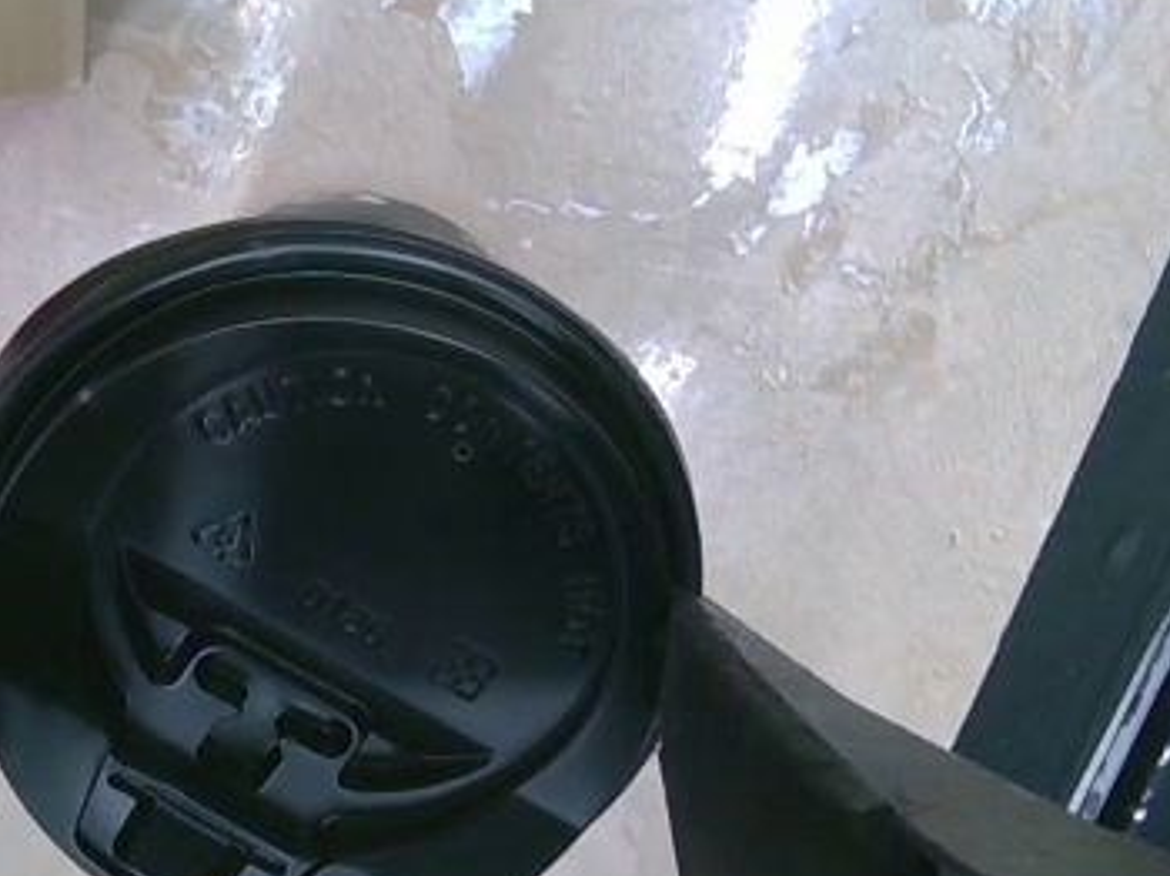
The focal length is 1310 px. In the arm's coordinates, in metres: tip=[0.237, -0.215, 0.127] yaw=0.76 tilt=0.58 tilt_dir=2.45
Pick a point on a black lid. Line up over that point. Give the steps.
Black lid: at (322, 523)
Going straight down, the gripper lands at: (320, 616)
Gap right in the picture: about 0.001 m
Gap up in the picture: about 0.016 m
Picture right, in the arm's axes = (cos(yaw), sin(yaw)) = (cos(0.76), sin(0.76)) = (0.725, 0.689)
Picture up, in the arm's axes = (-sin(yaw), cos(yaw)) = (-0.689, 0.725)
Move = gap right * picture right + gap up * picture up = 0.001 * (0.725, 0.689) + 0.016 * (-0.689, 0.725) = (-0.010, 0.012) m
Goal = tip + move = (0.237, -0.215) + (-0.010, 0.012) = (0.227, -0.203) m
Distance to move = sqrt((-0.010)^2 + 0.012^2) = 0.016 m
Lined up before moving (within 0.02 m)? 0.016 < 0.02, so yes
